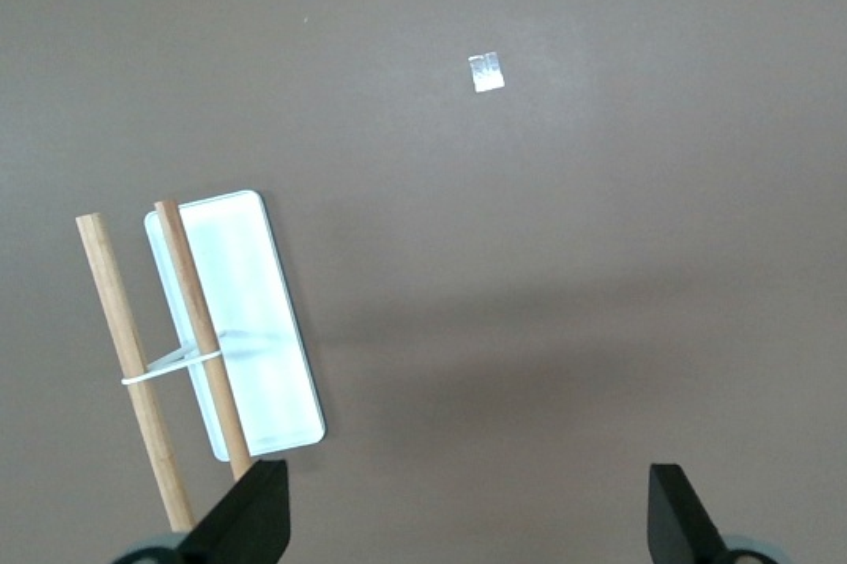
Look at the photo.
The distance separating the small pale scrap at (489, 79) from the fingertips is 16.4 inches.
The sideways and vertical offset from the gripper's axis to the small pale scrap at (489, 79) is 0.3 inches left and 6.8 inches up.
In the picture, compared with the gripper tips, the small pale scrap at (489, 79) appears higher.
